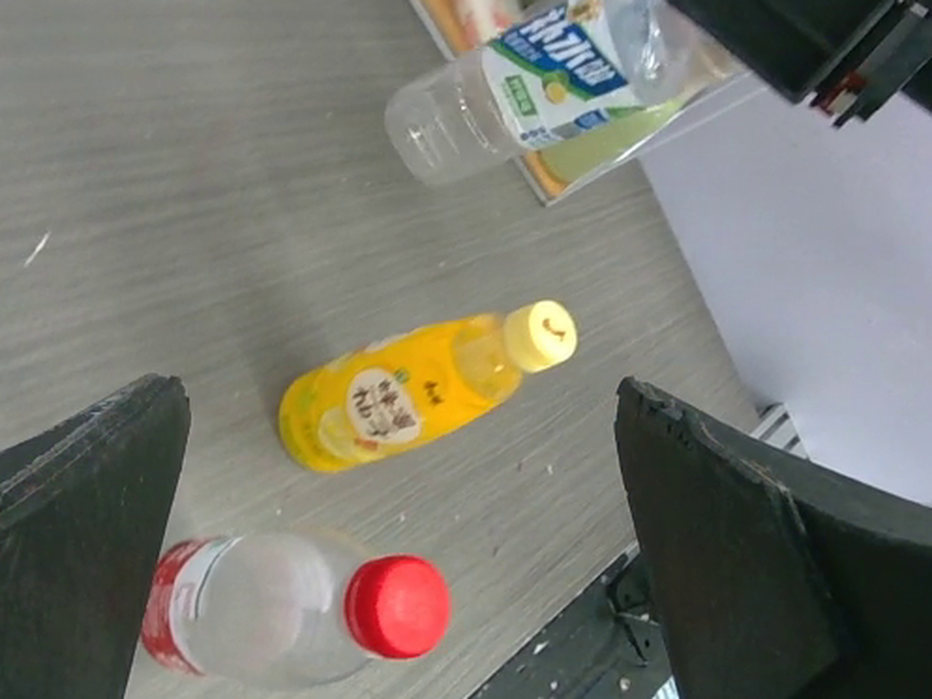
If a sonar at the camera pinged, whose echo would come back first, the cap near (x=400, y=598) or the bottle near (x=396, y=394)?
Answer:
the cap
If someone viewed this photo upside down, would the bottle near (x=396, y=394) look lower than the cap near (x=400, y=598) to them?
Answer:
yes
